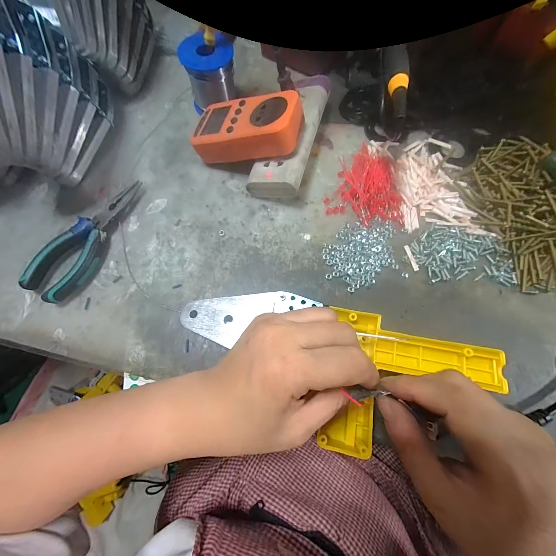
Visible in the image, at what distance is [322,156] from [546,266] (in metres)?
0.278

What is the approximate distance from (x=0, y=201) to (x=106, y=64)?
0.719 ft

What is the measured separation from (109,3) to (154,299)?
0.362 m

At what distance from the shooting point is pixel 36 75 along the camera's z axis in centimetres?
22.8

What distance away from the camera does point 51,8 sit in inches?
9.66

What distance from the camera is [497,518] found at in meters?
0.113

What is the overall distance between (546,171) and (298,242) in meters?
0.288

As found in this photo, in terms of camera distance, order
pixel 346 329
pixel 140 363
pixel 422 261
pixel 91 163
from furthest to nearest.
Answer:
pixel 91 163, pixel 422 261, pixel 140 363, pixel 346 329

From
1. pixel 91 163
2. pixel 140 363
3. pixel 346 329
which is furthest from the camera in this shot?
pixel 91 163

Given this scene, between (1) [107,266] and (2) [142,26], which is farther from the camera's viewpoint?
(2) [142,26]

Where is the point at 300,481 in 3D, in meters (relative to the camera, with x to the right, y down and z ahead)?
(0.027, 0.238, 0.280)

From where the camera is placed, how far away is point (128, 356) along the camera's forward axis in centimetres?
23.9

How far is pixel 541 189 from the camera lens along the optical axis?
27.3cm

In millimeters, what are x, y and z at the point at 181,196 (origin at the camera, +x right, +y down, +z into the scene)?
(-121, -101, 300)

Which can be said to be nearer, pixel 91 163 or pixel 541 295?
pixel 541 295

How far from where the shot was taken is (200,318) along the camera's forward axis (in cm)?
23.5

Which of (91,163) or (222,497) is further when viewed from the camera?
(91,163)

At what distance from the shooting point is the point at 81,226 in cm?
26.6

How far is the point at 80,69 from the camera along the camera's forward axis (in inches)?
10.71

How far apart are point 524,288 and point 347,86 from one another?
0.343 metres

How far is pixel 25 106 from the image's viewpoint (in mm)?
230

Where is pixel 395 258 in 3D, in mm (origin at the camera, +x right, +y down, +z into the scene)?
(131, -22, 267)

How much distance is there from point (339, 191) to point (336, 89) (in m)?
0.172
